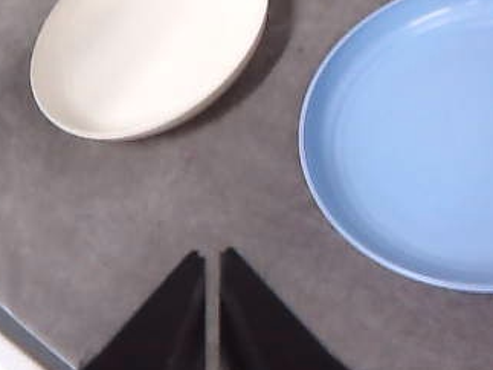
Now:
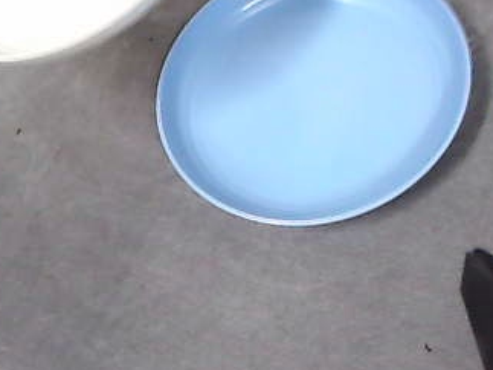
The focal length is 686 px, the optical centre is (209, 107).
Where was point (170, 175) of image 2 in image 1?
[307, 203]
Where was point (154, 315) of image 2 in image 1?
hidden
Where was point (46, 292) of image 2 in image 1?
hidden
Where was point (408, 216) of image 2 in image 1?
out of view
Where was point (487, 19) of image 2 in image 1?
out of view
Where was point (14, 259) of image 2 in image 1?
[132, 268]
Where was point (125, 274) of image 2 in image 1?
hidden
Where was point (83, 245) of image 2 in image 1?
hidden
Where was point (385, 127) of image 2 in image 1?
out of view
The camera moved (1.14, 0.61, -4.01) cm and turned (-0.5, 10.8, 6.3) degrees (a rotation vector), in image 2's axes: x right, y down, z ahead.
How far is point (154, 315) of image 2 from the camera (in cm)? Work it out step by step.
In image 1: hidden, so can't triangulate
Estimated depth ≈ 41.5 cm
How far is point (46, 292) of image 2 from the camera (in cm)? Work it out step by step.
In image 1: hidden, so can't triangulate
Estimated depth ≈ 44.4 cm
